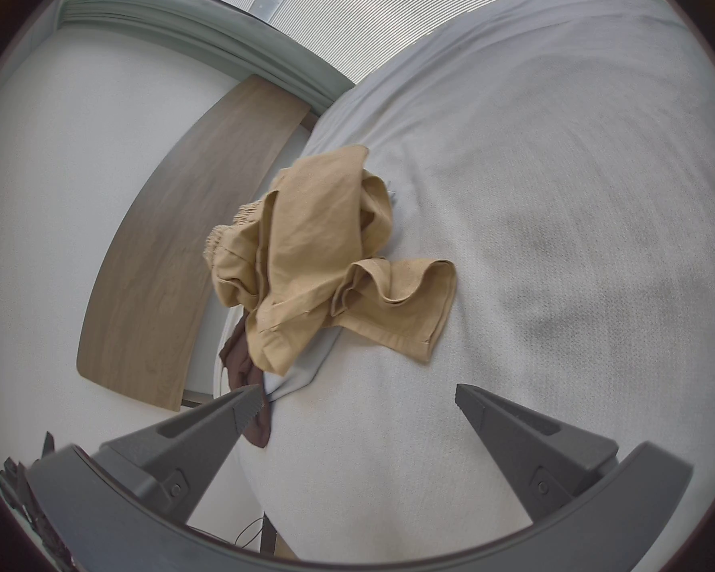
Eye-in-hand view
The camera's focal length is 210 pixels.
nearer to lens (pixel (455, 221) / pixel (403, 131))	Pixel (455, 221).
deeper object, pixel (447, 453) vs pixel (202, 125)	Pixel (202, 125).
pixel (206, 224) depth value	61.2 cm.
dist pixel (404, 148) to pixel (332, 147)	31.8 cm.
estimated depth of pixel (332, 147)	47.5 cm.
